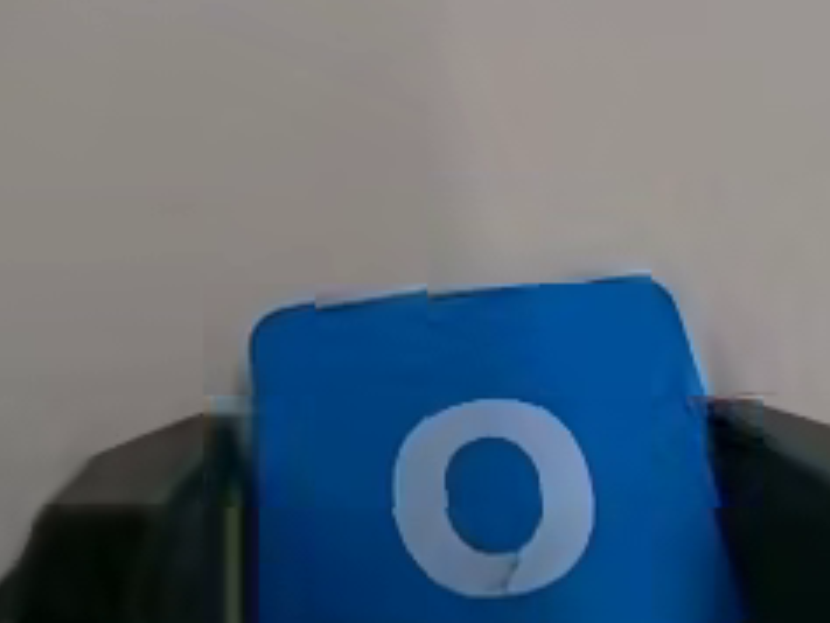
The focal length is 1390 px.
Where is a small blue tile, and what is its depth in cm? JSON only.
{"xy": [488, 516], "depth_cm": 9.4}
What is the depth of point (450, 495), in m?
0.095
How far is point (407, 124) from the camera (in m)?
0.122
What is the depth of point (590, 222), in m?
0.118
